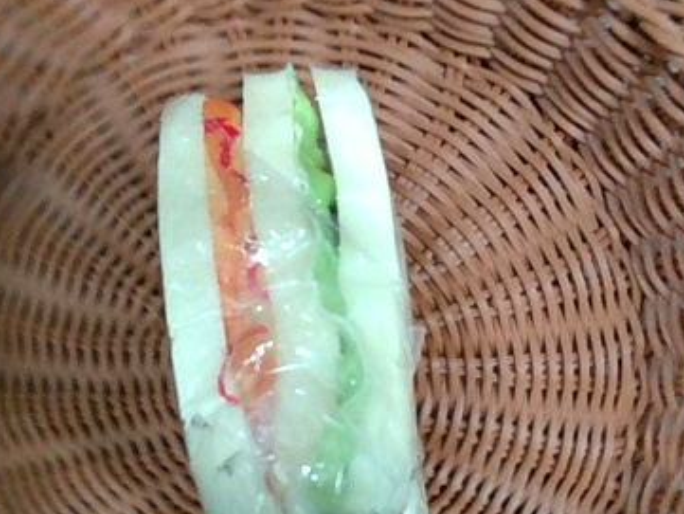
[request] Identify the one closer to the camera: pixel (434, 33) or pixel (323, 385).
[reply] pixel (323, 385)
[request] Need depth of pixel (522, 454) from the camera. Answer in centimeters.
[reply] 22.2
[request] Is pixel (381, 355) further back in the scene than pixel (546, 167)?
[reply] No.
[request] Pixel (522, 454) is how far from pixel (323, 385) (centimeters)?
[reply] 11.4
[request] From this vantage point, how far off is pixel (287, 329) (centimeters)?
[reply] 13.4
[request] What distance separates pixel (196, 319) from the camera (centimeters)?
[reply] 13.5
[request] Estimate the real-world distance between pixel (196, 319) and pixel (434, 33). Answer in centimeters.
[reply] 12.3
